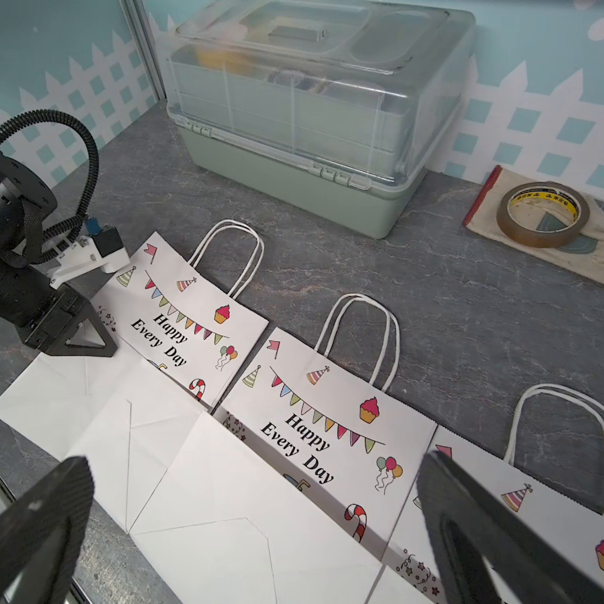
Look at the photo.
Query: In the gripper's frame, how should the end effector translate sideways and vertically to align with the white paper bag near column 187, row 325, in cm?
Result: 9.7 cm to the left, 16.8 cm down
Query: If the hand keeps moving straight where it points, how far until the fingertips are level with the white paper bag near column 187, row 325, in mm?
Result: 350 mm
